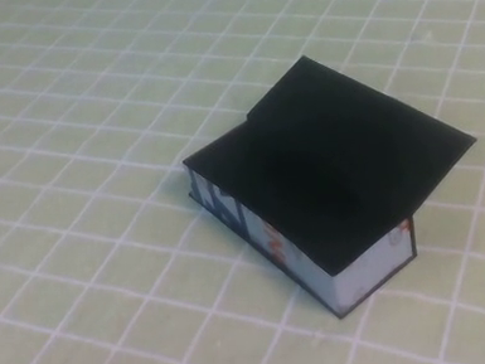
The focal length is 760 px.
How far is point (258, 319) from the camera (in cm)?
46.7
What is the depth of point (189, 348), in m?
0.460
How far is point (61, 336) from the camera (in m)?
0.488
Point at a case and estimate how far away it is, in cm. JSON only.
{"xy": [328, 171], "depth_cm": 50.1}
